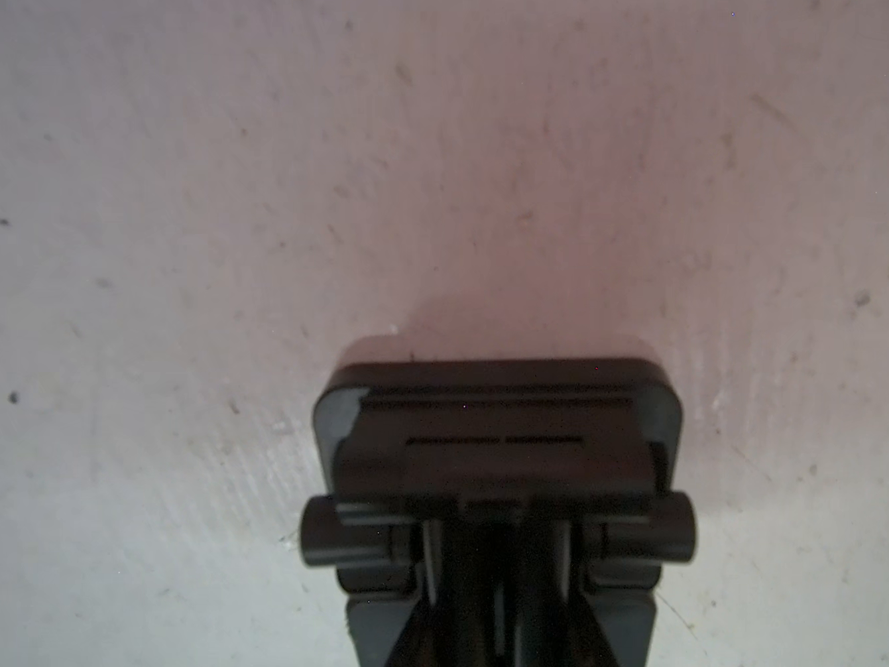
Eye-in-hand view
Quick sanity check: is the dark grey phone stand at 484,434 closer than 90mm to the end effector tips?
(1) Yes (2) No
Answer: (1)
